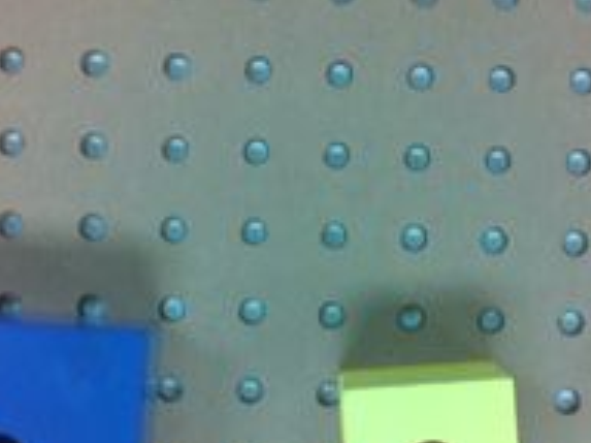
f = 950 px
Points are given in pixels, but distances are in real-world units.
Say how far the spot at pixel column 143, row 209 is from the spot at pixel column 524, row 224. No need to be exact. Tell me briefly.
0.12 m

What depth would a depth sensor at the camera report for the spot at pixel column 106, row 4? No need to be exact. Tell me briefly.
Depth: 0.30 m.

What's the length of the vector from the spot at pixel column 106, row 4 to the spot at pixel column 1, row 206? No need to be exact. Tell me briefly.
0.07 m

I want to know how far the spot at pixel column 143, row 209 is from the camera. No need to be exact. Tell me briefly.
Depth: 0.30 m.

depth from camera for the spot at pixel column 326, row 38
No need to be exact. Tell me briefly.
Maybe 0.30 m.

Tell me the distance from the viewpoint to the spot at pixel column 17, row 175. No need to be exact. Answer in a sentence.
It's roughly 0.30 m from the lens.

